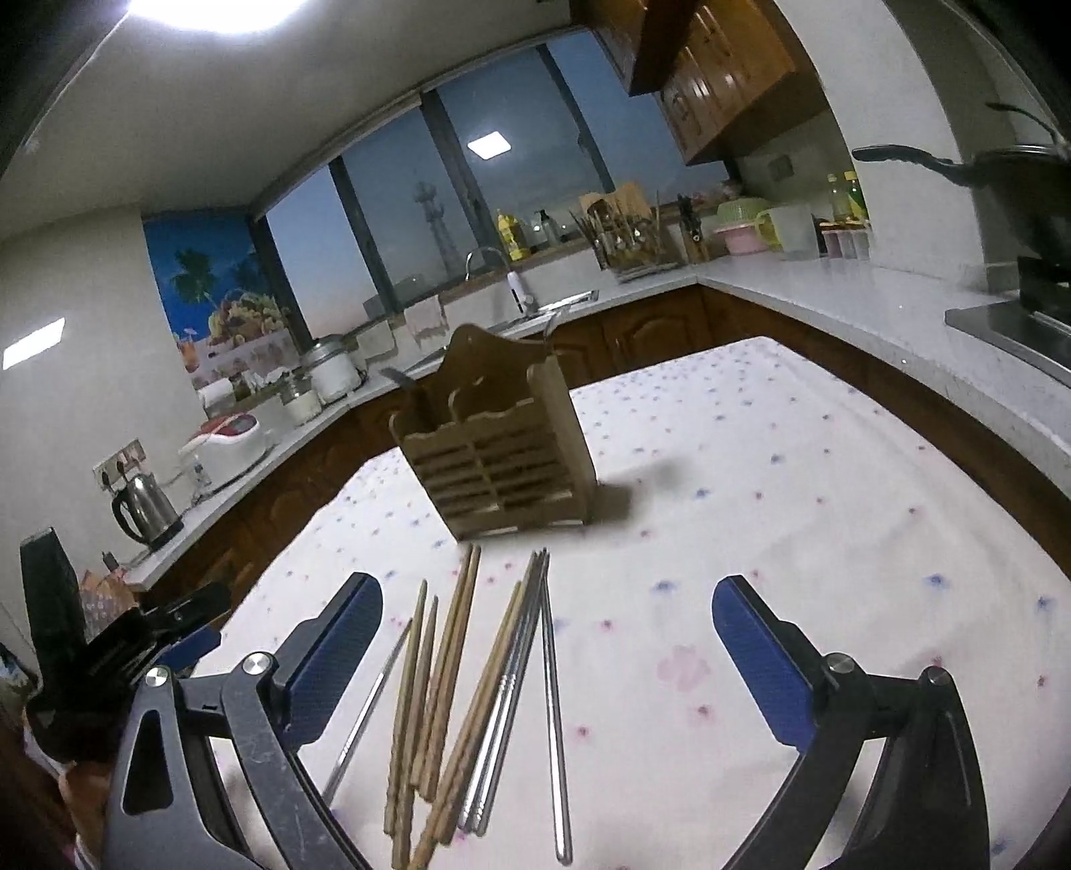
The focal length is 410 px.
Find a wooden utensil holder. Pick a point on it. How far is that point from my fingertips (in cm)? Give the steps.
Where the fingertips would meet: at (547, 573), depth ≈ 12.9 cm
Wooden utensil holder: at (488, 433), depth ≈ 32.7 cm
Ahead = object depth - fingertip depth = 32.7 - 12.9 = 19.8 cm
Right of the fingertips ≈ -4.5 cm
Down from the fingertips ≈ -5.7 cm
Straight-line distance = √(ahead² + right² + down²) = √(19.8² + (-4.5)² + (-5.7)²) = 21.1 cm
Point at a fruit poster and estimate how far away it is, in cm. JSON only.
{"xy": [221, 309], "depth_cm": 161.0}
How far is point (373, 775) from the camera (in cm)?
18.0
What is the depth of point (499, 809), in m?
0.15
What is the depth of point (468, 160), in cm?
169.7
